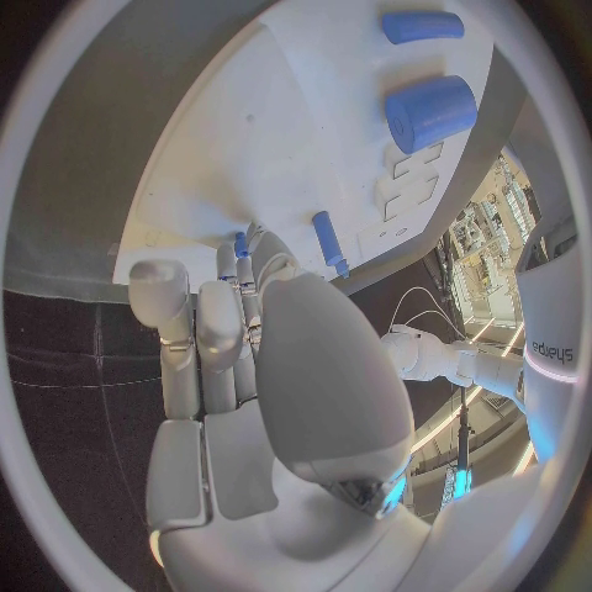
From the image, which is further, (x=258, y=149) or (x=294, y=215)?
(x=294, y=215)

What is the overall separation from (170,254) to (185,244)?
0.78 inches

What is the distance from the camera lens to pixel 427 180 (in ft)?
0.393

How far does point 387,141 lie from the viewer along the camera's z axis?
0.317 feet

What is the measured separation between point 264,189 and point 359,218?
0.130m

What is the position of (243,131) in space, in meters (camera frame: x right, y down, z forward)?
(-0.026, -0.073, 0.073)

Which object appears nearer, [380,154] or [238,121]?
[238,121]

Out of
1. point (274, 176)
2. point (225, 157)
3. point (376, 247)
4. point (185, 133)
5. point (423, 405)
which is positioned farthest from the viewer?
point (423, 405)

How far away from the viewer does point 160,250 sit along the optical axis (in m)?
0.129

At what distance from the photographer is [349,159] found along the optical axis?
109 millimetres

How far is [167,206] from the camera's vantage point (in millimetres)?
89

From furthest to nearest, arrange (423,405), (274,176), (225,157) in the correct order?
(423,405), (274,176), (225,157)

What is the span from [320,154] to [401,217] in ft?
0.589

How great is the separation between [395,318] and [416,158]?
70.6 centimetres

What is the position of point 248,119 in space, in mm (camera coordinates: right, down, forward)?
(-22, -76, 68)

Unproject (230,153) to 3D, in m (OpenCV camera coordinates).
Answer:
(-0.035, -0.067, 0.081)

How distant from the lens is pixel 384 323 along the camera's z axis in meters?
0.688

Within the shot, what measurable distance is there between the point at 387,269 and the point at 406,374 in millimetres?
330

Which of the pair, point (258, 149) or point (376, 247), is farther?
point (376, 247)

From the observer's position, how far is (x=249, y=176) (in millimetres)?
100

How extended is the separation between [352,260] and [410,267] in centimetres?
55.8

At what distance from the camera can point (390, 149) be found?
104 mm

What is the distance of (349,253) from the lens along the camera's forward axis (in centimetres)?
27.3
